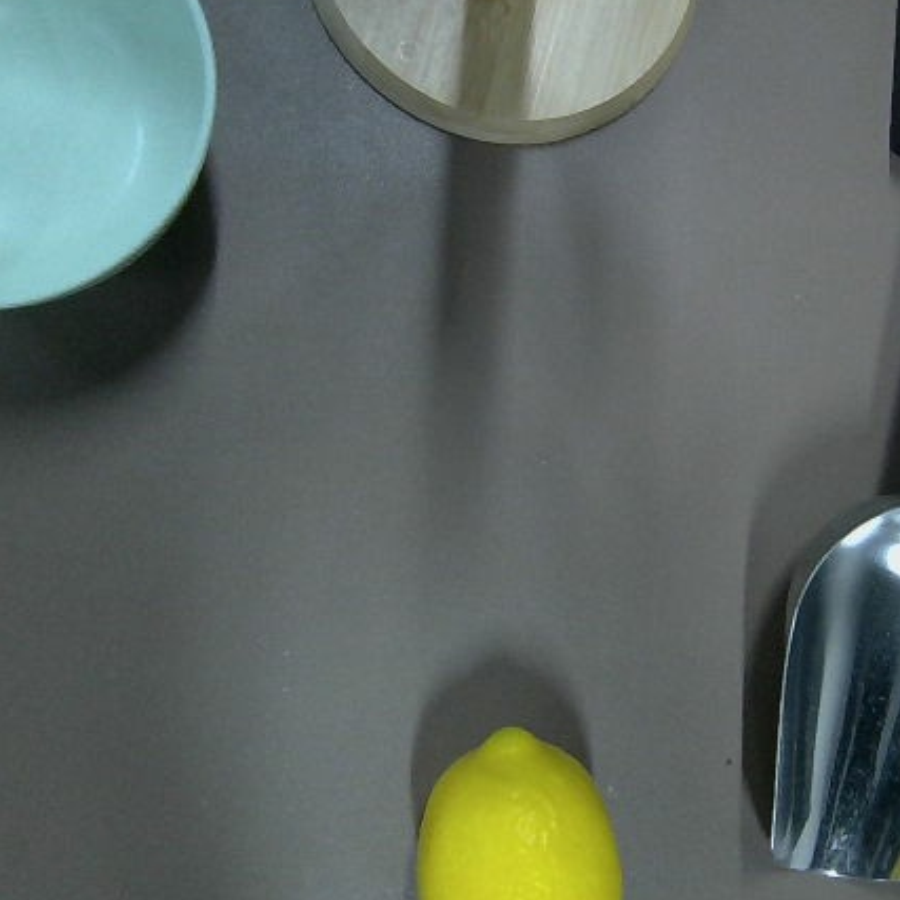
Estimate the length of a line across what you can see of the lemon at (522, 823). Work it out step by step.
Physical span ~ 5.8 cm
Endpoints: (422, 823), (610, 823)
Span in the image = 610 - 422 = 188 px
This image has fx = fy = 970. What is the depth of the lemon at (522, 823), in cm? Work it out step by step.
Depth = focal length * physical span / span in the image = 970 * 5.8 / 188 = 29.9 cm
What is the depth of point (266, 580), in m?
0.34
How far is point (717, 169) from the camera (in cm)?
37.9
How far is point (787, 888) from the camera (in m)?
0.36
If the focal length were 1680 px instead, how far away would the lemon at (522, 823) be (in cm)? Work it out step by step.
Depth = focal length * physical span / span in the image = 1680 * 5.8 / 188 = 51.8 cm
